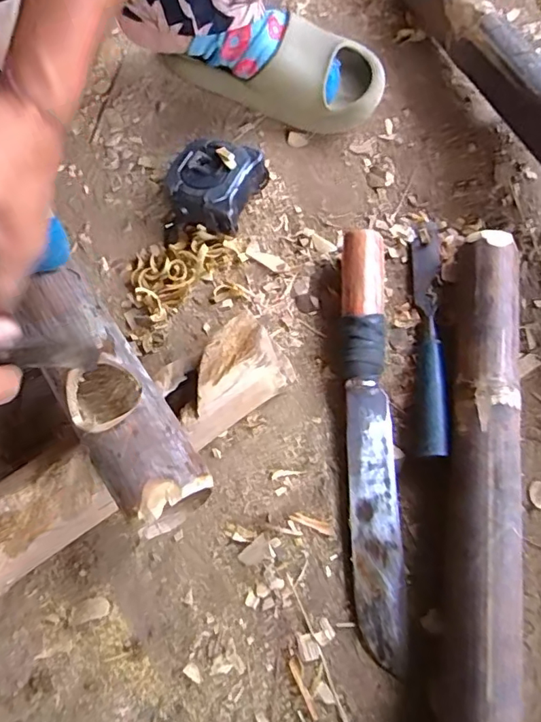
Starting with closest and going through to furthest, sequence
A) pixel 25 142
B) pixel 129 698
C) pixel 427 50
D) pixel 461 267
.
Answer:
pixel 25 142 → pixel 129 698 → pixel 461 267 → pixel 427 50

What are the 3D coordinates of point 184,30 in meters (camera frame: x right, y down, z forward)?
(-0.082, -0.314, 0.493)

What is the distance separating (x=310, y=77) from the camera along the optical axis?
1.667 ft

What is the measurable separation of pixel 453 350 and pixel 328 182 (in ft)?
0.71

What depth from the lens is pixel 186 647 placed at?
1.254ft

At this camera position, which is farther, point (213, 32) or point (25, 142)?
point (213, 32)

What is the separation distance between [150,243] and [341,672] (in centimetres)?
39.8

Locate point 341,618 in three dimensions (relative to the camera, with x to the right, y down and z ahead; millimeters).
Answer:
(53, 191, 384)

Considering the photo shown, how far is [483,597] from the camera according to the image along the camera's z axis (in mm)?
340

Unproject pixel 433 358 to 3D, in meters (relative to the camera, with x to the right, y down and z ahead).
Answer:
(0.136, -0.002, 0.430)

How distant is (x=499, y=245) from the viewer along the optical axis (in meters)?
0.43

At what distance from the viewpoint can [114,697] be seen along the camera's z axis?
0.37 meters

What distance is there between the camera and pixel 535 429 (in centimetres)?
43.0

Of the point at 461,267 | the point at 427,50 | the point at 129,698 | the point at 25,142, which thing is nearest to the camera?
the point at 25,142

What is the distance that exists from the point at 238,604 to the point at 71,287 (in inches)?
10.72

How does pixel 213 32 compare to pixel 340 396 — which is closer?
pixel 340 396

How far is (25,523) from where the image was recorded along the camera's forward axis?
0.38 metres

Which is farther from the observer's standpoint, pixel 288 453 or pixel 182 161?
pixel 182 161

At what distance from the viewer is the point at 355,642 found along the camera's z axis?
14.85 inches

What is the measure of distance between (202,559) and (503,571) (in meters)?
0.22

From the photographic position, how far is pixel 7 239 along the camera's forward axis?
11.08 inches

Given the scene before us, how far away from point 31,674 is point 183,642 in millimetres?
113

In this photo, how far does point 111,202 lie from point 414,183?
0.30m
